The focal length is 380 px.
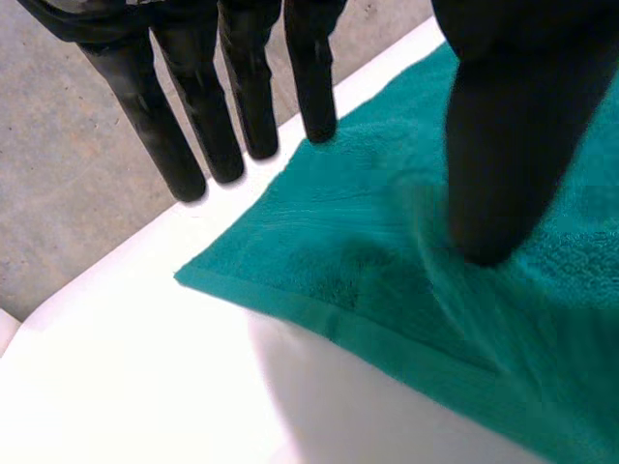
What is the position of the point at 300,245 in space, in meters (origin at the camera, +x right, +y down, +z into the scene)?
(-0.007, 0.007, 0.275)

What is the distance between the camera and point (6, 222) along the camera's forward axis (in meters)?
0.558

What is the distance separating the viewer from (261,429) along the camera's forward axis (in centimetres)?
17.1

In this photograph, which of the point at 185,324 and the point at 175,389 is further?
the point at 185,324

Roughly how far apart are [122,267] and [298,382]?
1.342 feet

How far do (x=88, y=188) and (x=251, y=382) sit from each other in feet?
1.707

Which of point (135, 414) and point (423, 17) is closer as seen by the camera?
point (135, 414)

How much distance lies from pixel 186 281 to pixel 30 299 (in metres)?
0.437

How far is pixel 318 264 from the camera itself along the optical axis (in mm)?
244

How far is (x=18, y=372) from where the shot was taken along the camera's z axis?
0.401 m

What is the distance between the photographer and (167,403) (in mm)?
220

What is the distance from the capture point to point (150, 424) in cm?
21.3

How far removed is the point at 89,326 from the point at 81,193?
27.8 centimetres

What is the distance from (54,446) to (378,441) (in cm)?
23.1

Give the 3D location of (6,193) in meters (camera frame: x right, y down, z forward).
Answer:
(-0.443, -0.060, 0.547)

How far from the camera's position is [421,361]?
160 millimetres

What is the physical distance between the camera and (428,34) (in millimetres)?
601

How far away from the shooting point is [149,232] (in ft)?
1.898

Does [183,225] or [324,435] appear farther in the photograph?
[183,225]

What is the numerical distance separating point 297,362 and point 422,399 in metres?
0.067

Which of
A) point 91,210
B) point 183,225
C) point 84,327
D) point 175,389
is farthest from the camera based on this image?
point 91,210

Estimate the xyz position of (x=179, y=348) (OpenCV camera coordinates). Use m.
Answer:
(-0.090, 0.078, 0.260)

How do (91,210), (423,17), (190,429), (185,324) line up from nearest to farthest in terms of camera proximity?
(190,429) < (185,324) < (91,210) < (423,17)
